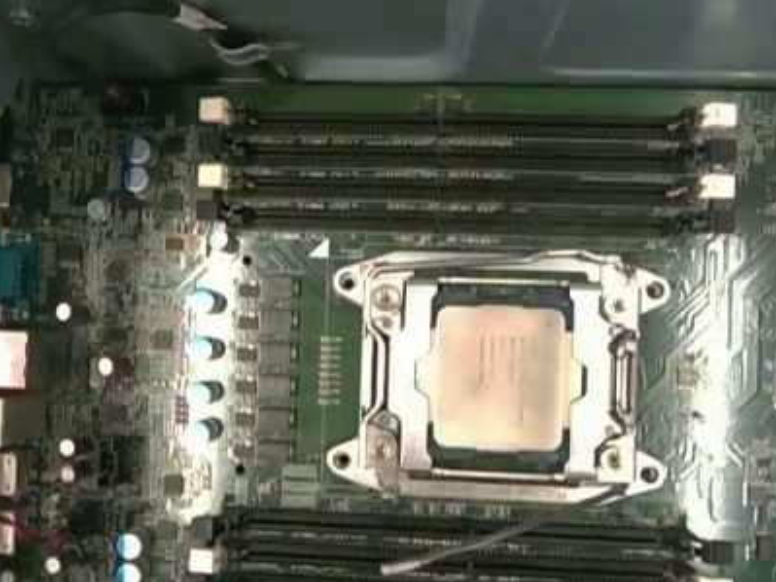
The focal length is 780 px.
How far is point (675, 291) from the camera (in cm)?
23.6
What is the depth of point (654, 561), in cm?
23.1
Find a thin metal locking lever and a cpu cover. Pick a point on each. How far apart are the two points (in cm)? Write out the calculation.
Thin metal locking lever: pixel (489, 538), depth ≈ 23.7 cm
Cpu cover: pixel (498, 273), depth ≈ 23.8 cm
Difference in the image plane ≈ 8.1 cm
Depth difference = 23.8 - 23.7 = 0.1 cm
Distance = √(difference in the image plane² + depth difference²) = √(8.1² + 0.1²) = 8.1 cm
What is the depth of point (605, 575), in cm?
23.2
